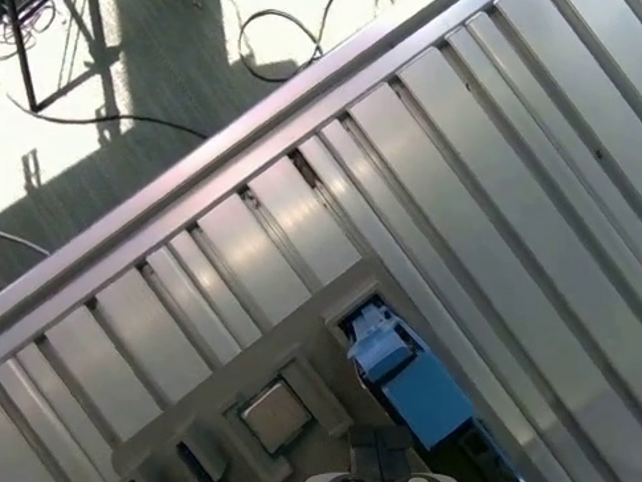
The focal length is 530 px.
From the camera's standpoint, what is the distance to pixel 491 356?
330mm

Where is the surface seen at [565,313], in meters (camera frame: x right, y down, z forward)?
(0.158, 0.047, 0.331)

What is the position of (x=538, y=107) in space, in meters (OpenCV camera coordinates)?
(0.142, -0.087, 0.337)

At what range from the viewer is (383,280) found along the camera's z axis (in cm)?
32.3

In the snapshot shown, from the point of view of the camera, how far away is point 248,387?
0.321 metres

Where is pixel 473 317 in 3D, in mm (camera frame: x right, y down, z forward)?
(97, 49, 331)

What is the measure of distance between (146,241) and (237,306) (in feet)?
0.234

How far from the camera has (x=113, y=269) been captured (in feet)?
1.109

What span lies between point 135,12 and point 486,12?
3.524ft

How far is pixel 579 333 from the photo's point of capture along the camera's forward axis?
0.330 metres

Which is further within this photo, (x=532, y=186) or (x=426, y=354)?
(x=532, y=186)

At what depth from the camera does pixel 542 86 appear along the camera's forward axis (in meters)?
0.339

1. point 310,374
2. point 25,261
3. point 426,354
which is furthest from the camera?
point 25,261

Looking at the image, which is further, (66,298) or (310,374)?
(66,298)

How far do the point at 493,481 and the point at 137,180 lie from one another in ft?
3.733

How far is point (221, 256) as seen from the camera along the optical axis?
0.338m

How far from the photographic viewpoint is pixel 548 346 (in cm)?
32.9

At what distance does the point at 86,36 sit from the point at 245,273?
110.2 centimetres

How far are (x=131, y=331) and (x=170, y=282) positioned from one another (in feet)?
0.129

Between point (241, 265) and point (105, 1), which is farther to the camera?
point (105, 1)

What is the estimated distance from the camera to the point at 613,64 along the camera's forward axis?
33.6 centimetres

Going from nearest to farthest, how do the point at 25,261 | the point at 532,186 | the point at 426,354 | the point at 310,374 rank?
1. the point at 426,354
2. the point at 310,374
3. the point at 532,186
4. the point at 25,261
